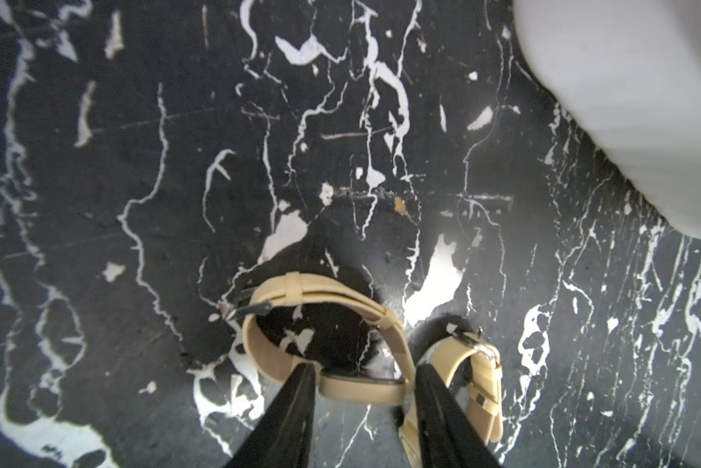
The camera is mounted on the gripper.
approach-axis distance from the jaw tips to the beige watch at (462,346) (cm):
2.4
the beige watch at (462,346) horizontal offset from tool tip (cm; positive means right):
4.5
